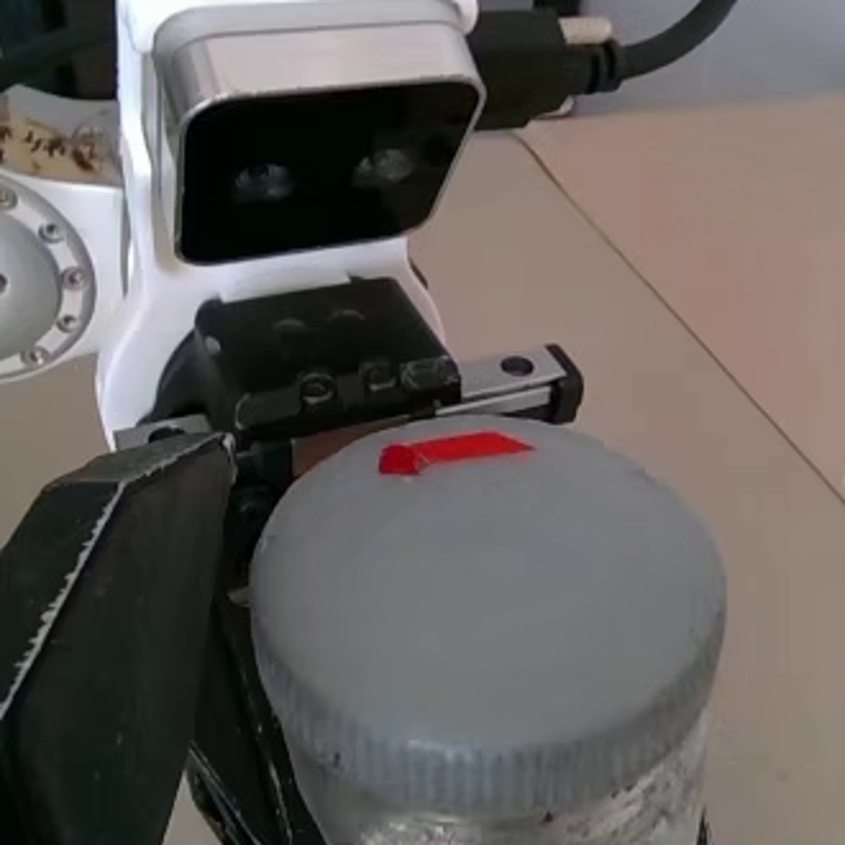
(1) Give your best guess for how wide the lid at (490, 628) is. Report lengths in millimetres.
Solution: My estimate is 43 millimetres.
